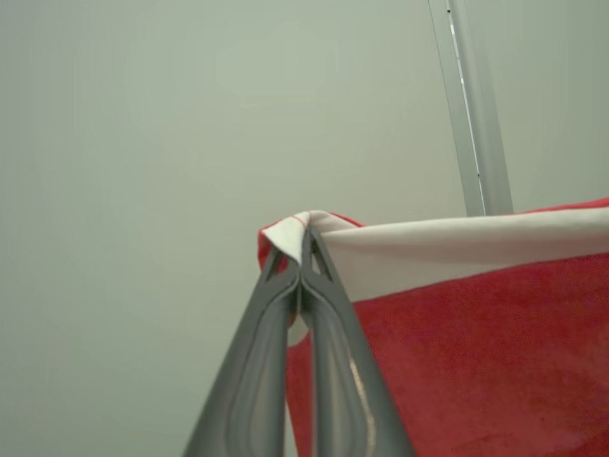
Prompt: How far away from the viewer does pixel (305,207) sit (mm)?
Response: Roughly 460 mm from the viewpoint.

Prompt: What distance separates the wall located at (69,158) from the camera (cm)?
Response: The wall located at (69,158) sits about 43.1 cm away.

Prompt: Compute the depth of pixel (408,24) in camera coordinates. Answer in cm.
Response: Close to 45.8 cm.

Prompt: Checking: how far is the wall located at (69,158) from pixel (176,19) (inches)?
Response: Looks like 10.4 in.

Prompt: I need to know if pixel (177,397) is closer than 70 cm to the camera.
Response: Yep.

